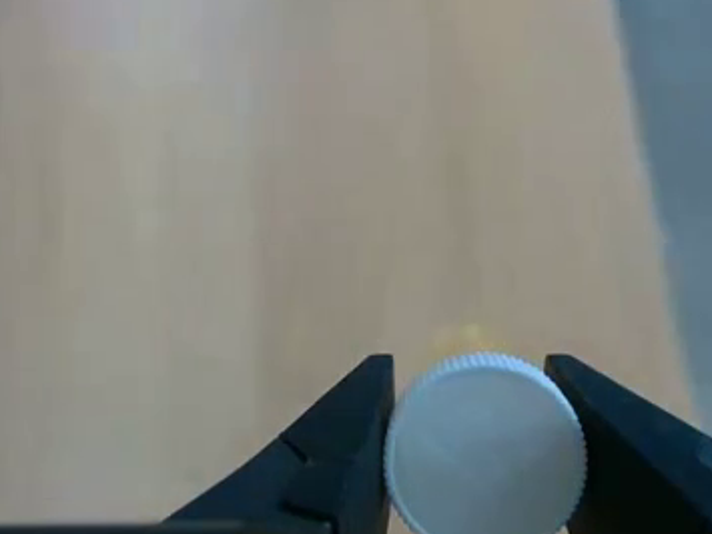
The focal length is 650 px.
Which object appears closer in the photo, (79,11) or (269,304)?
(269,304)

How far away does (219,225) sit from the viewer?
0.614 feet

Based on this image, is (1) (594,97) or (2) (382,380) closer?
(2) (382,380)

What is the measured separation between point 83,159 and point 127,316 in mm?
48

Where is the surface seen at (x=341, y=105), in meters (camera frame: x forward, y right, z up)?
(0.198, -0.004, 0.048)

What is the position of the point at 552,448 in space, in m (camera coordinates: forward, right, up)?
(0.079, 0.025, -0.023)

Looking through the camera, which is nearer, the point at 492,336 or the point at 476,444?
the point at 476,444

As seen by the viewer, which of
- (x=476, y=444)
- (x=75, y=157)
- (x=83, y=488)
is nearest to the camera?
(x=476, y=444)

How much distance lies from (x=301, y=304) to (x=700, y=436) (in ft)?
0.40

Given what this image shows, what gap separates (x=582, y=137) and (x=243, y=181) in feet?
0.34

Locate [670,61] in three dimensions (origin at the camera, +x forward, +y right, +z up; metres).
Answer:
(1.281, 0.648, 0.424)

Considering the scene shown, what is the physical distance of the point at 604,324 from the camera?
0.18 meters

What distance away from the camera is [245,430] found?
0.17 meters

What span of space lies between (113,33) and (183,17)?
21mm

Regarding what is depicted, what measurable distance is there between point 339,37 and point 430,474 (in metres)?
0.16

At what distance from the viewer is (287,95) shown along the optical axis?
0.651 feet

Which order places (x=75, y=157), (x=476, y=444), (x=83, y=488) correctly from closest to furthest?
(x=476, y=444), (x=83, y=488), (x=75, y=157)

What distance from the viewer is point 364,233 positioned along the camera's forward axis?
0.614ft

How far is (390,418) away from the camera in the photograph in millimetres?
85

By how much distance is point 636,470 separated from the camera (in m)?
0.07

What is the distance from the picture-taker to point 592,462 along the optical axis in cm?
8.5

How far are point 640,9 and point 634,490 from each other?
1473mm

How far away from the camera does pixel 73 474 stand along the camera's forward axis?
16.9cm
